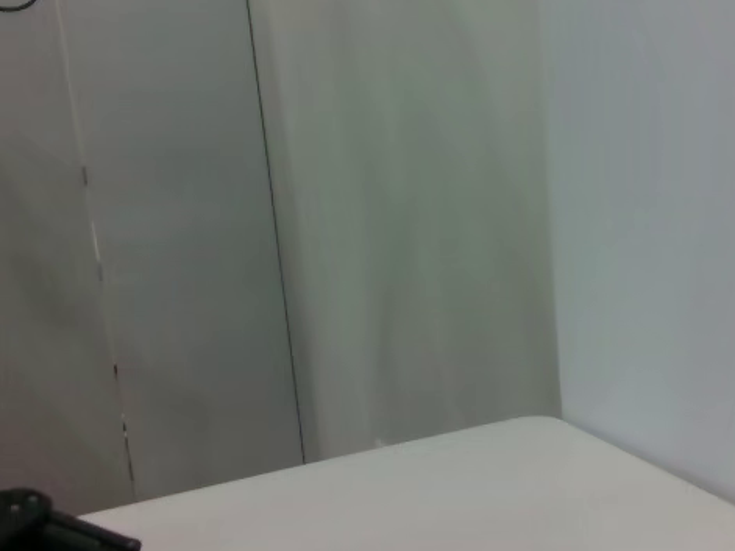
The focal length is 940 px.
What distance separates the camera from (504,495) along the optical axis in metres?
0.662

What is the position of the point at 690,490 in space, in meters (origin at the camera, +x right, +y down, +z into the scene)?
(0.222, 0.148, 0.644)

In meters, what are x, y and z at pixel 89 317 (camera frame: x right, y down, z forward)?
(-0.540, 0.082, 1.896)

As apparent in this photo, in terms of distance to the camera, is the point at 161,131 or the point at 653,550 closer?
the point at 653,550

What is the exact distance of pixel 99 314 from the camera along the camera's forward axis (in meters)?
1.896

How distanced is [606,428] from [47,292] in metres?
1.389

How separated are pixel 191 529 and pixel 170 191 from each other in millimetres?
1280

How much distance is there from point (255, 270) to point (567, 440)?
4.000 ft

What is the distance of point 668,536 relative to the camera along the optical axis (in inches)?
22.91

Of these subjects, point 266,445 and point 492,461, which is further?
point 266,445

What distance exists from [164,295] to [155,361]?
13.4 cm

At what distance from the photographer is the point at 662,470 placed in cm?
68.5

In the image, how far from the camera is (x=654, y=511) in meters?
0.619

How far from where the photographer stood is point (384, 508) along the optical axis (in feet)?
2.160

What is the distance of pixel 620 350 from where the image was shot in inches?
28.35

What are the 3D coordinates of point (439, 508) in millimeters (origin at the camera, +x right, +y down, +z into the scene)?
(49, 160, 651)

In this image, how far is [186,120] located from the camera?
1828mm

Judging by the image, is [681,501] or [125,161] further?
[125,161]

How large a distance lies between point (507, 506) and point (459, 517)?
3.6 centimetres

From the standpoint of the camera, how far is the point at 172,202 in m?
1.865

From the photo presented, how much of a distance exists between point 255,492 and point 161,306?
124.0cm
